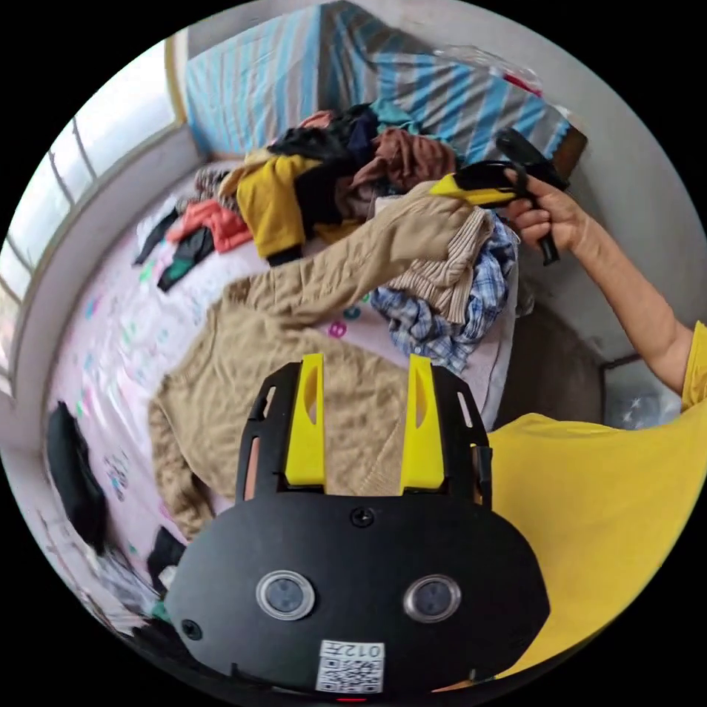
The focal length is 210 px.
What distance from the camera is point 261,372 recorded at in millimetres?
454

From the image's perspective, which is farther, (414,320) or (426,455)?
(414,320)

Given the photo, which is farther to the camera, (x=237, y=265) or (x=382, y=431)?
(x=237, y=265)

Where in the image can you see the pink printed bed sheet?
[109,346]

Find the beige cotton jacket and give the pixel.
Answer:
[257, 346]

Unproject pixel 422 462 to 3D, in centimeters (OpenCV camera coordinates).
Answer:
(2.4, 3.9, 6.5)

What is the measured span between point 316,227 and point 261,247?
17.7 centimetres

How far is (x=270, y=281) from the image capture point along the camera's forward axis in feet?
1.769

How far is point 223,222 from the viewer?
56.6 centimetres

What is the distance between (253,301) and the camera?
0.524 metres

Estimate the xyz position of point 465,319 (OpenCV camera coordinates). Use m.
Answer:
(0.257, -0.079, 0.435)

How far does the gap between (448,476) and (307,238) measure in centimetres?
67.6

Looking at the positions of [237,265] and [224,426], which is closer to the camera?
[224,426]

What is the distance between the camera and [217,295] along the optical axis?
537 millimetres

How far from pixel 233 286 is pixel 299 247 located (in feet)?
0.722

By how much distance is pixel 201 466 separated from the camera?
0.377 meters

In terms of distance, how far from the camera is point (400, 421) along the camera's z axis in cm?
40.7

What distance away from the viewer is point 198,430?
1.338ft

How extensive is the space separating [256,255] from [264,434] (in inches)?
26.53
